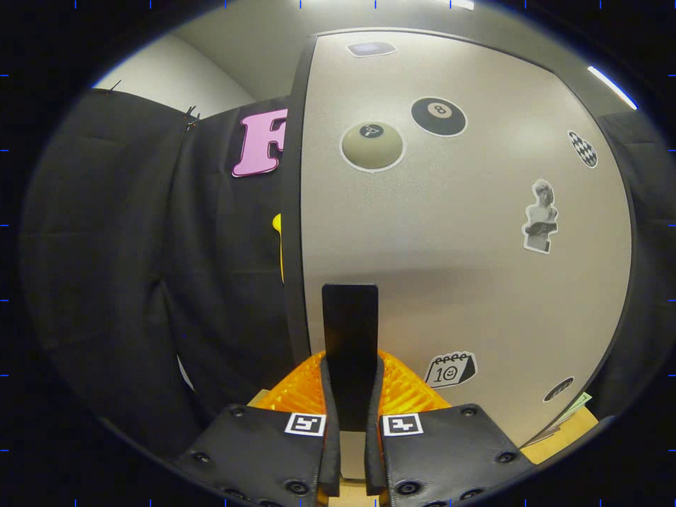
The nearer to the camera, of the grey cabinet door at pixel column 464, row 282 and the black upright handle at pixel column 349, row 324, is the black upright handle.
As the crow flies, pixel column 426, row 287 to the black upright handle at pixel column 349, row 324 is 2.6 in.
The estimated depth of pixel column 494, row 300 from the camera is 5.7 in.
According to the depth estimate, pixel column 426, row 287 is 5.9 in from the camera.
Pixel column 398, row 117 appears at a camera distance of 5.8 in.
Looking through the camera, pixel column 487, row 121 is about 5.3 in away.
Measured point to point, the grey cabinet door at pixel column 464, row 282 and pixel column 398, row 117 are 6.1 in apart.
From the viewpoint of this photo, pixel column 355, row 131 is 5.9 in away.
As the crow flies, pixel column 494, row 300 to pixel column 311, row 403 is 6.1 in.
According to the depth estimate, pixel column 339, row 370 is 4.5 in from the camera.
